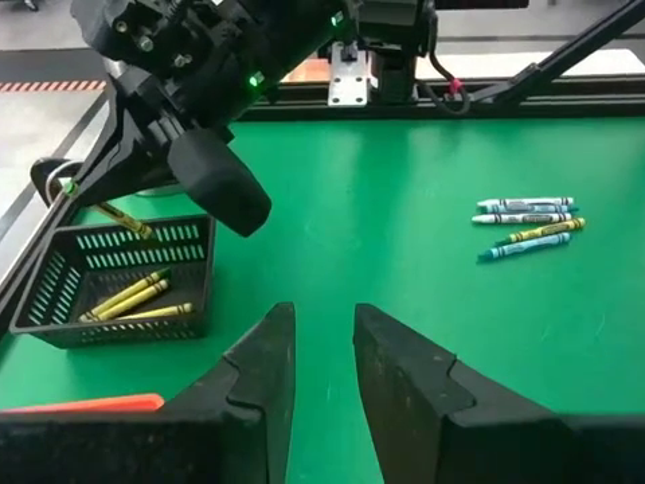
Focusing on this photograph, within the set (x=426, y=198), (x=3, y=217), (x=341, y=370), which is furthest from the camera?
(x=3, y=217)

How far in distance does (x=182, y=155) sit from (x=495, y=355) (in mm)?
280

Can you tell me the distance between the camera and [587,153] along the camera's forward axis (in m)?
0.517

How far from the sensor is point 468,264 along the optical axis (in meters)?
0.413

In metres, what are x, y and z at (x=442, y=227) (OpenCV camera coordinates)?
(0.119, -0.014, 0.445)

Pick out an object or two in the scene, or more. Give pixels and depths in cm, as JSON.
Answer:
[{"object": "black basket", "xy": [121, 274], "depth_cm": 40.9}]

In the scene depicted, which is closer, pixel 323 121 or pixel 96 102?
pixel 323 121

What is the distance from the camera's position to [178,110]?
9.69 inches

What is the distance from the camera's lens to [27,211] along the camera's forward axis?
1743 millimetres

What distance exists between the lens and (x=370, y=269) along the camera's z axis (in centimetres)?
41.3

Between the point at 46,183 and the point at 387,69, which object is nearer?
the point at 46,183

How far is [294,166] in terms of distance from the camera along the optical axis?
0.522m

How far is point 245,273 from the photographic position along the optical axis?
41.2cm

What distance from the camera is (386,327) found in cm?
9.1

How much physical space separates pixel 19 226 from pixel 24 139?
0.706 m

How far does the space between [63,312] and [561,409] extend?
408mm

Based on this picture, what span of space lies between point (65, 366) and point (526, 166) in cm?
50.8

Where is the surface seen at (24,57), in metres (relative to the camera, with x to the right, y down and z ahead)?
(-2.004, -1.247, 2.760)
